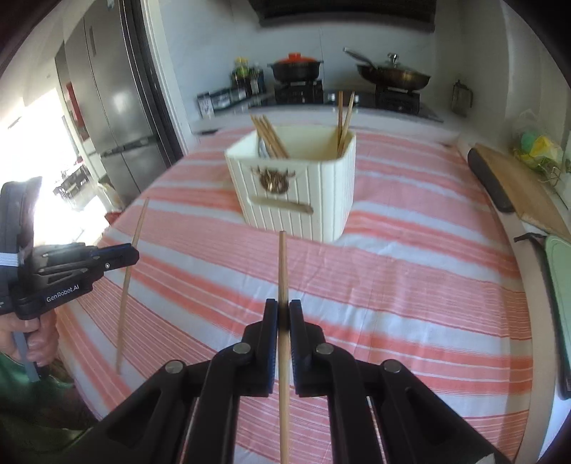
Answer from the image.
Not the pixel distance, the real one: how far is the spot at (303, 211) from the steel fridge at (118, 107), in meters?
They're about 1.178 m apart.
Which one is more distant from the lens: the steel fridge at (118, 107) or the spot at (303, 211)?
The steel fridge is farther.
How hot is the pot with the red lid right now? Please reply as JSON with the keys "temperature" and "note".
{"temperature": null, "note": "The photo can't show how hot the pot is."}
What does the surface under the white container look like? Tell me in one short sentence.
It is covered in pinkish-red and white stripes.
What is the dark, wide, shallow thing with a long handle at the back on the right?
A wok or frying pan
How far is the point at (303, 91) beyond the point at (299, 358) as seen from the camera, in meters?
0.690 m.
